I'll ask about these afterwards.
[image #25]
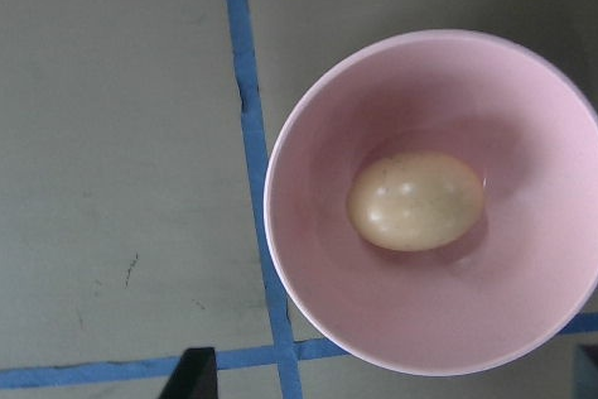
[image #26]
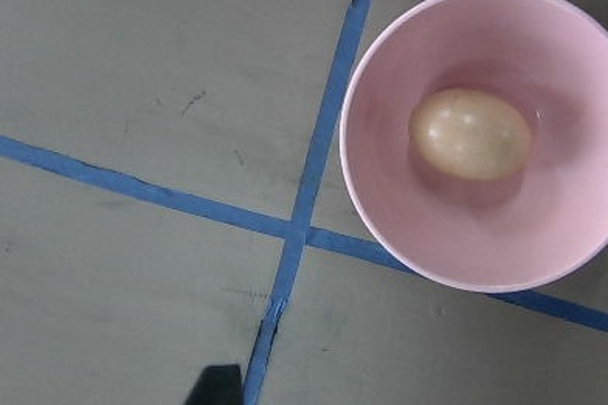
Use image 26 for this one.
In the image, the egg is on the right.
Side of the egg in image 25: right.
